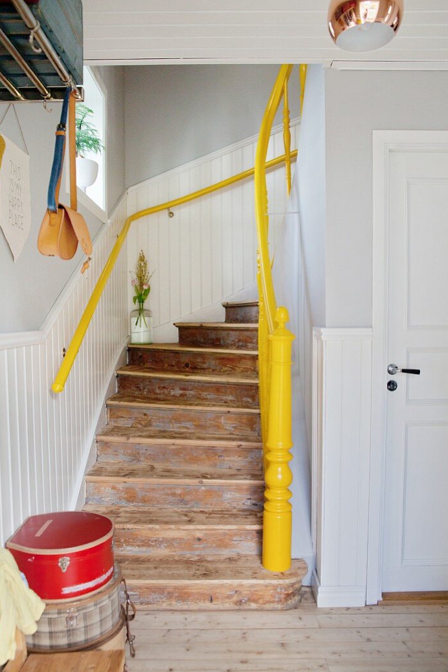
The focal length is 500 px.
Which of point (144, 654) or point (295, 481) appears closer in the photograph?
point (144, 654)

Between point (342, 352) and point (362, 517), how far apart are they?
2.39 feet

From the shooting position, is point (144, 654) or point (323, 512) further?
point (323, 512)

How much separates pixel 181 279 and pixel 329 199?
6.25ft

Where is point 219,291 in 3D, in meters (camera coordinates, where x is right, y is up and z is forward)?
(-0.04, 0.35, 3.90)

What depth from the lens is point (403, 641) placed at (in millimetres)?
1919

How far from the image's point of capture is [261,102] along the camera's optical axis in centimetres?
391

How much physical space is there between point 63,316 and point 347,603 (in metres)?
1.81

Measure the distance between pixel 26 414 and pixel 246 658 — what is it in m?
1.20

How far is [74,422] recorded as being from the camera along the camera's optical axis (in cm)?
241

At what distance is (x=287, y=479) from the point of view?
2.14 metres

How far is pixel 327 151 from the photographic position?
2.16m

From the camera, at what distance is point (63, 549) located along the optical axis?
1.55 meters

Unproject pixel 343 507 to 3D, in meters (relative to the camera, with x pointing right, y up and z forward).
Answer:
(0.52, -0.75, 2.16)

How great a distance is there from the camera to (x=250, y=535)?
2.29 metres

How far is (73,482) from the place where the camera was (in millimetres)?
2362

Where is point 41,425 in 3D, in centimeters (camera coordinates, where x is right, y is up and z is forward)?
(-73, -36, 198)

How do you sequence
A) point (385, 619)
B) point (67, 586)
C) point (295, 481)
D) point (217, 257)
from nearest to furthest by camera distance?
point (67, 586)
point (385, 619)
point (295, 481)
point (217, 257)

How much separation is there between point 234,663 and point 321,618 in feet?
1.53

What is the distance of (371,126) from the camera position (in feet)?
7.08

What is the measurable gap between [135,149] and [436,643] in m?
3.62

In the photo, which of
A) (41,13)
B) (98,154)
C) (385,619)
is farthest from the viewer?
(98,154)

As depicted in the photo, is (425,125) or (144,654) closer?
(144,654)
